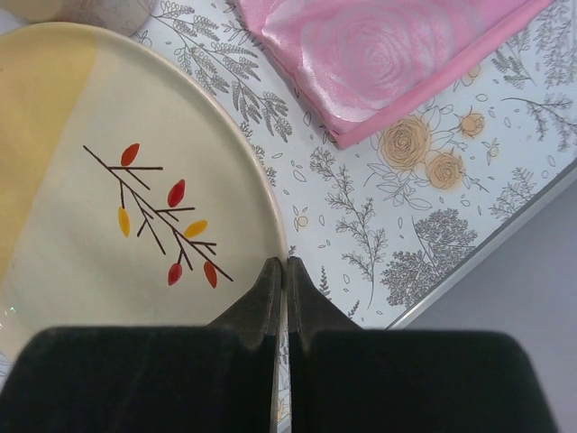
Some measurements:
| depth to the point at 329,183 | 9.8 inches |
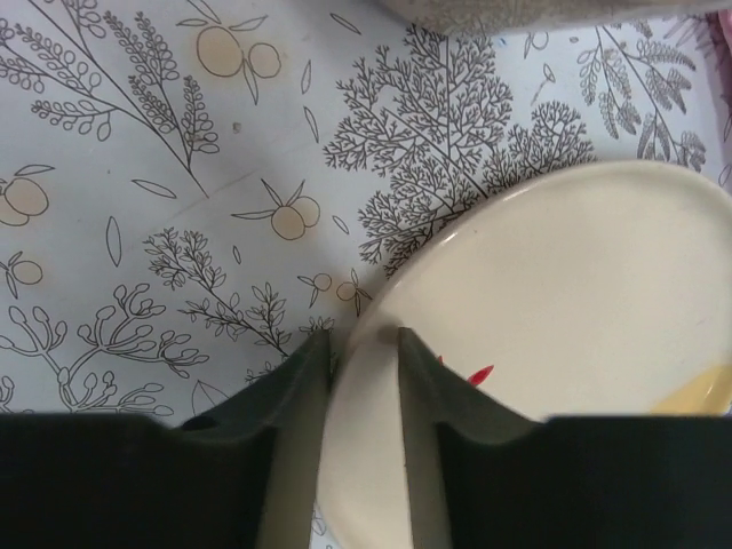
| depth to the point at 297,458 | 3.2 inches |
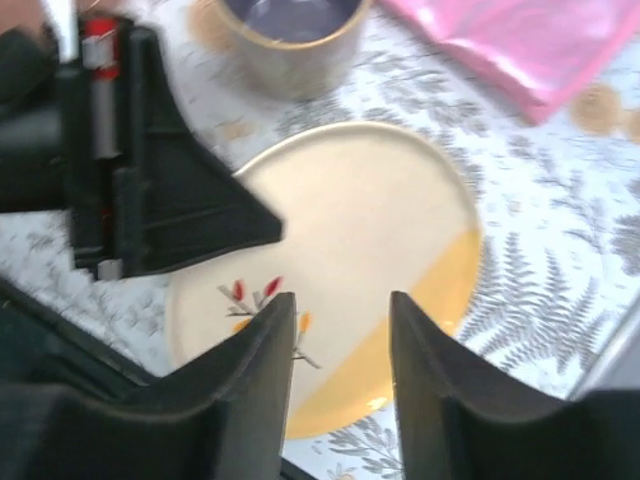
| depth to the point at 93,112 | 6.9 inches |
